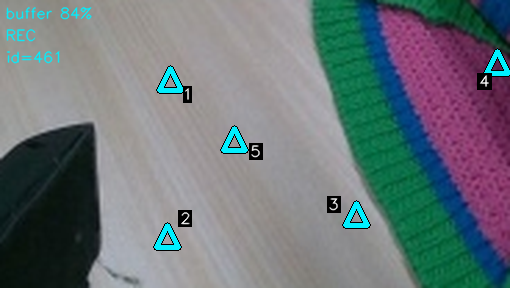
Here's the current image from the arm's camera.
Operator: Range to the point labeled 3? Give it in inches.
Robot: 7 inches
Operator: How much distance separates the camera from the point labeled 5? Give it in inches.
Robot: 8 inches
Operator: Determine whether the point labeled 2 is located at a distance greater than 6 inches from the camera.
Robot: Yes
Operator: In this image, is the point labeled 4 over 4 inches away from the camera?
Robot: Yes
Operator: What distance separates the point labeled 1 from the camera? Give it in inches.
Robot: 9 inches
